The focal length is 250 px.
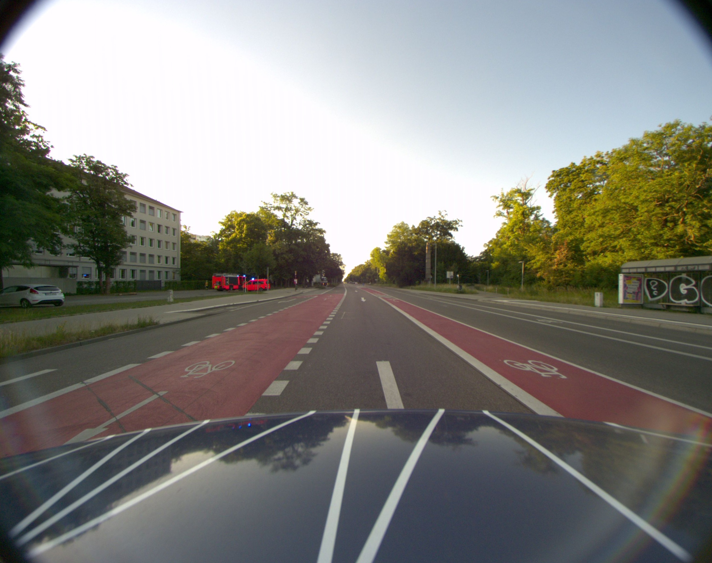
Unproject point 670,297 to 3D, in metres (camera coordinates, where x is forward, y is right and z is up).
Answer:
(15.20, 19.01, -0.83)

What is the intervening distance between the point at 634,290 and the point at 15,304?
3818 cm

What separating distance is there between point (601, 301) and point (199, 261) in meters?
62.0

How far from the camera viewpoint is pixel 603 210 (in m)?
25.4

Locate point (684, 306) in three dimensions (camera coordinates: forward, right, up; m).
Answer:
(13.79, 18.05, -1.19)

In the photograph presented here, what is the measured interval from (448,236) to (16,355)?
78497 millimetres

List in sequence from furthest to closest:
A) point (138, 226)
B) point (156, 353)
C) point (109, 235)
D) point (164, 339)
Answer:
point (138, 226)
point (109, 235)
point (164, 339)
point (156, 353)

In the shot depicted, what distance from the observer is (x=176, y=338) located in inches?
318

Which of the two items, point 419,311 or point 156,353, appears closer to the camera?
point 156,353

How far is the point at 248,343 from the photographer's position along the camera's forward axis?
7109 mm

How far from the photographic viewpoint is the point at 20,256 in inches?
561

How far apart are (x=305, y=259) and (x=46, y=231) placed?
141ft

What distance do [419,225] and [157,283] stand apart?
2274 inches

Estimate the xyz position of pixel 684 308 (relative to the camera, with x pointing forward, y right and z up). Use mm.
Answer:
(13763, 17988, -1327)

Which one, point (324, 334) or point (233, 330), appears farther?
point (233, 330)

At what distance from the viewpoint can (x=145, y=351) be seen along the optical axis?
21.7ft

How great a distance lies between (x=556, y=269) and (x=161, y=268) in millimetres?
68309

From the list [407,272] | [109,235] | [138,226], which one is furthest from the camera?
[407,272]

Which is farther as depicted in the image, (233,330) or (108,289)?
(108,289)

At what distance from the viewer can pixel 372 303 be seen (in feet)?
63.2

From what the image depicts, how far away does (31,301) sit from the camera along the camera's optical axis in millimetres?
15049

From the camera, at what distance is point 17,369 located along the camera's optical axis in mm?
5360

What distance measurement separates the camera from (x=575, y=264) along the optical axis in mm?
27288
